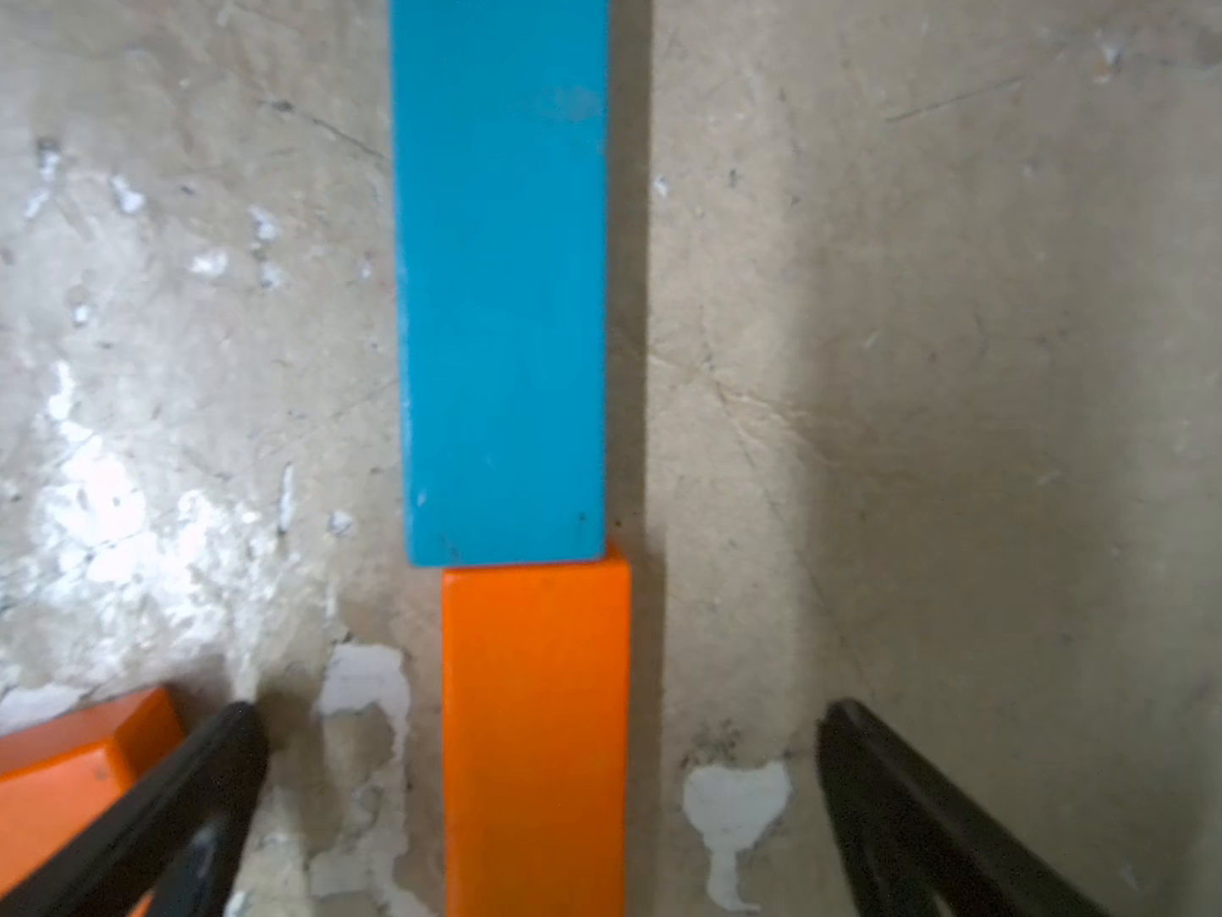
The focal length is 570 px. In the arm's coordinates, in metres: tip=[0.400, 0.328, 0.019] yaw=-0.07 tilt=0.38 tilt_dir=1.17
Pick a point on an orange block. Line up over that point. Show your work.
Orange block: pixel (533, 623)
Spot straight below the gripper: (540, 733)
Error right in the picture ≈ -0.002 m
Error up in the picture ≈ 0.021 m
Picture right, in the arm's axes = (cos(yaw), sin(yaw)) = (cos(-0.07), sin(-0.07)) = (0.998, -0.070)
Picture up, in the arm's axes = (-sin(yaw), cos(yaw)) = (0.070, 0.998)
Move = error right * picture right + error up * picture up = -0.002 * (0.998, -0.070) + 0.021 * (0.070, 0.998) = (-0.001, 0.021) m
New position = tip + move = (0.400, 0.328) + (-0.001, 0.021) = (0.399, 0.349) m
Length of the move = sqrt((-0.001)^2 + 0.021^2) = 0.021 m
Lined up already (within 0.02 m)? 0.021 >= 0.02, so no
